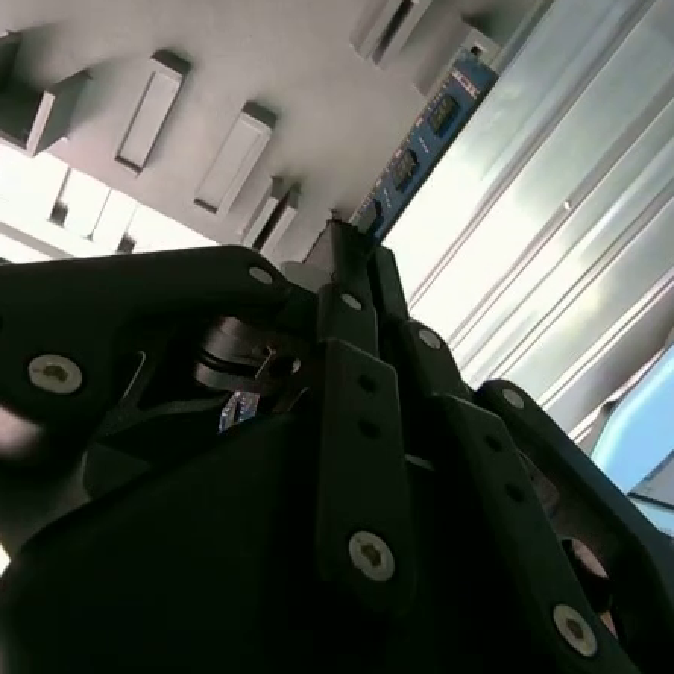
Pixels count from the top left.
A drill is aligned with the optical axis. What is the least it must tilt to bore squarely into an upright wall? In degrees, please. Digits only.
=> 55
